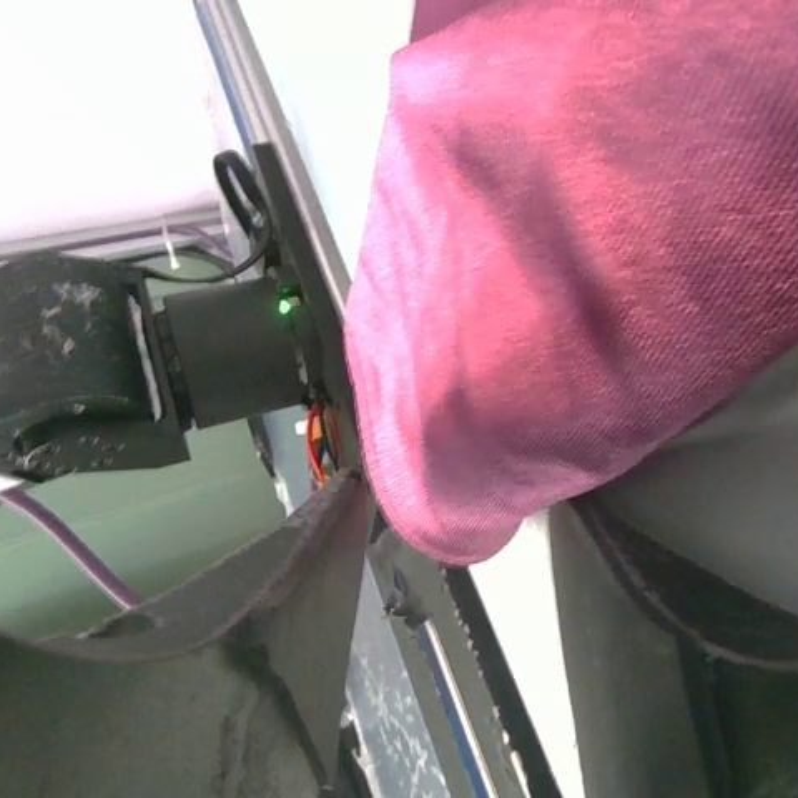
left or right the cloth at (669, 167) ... Right
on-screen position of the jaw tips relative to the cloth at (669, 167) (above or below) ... Below
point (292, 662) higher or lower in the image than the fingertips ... Lower
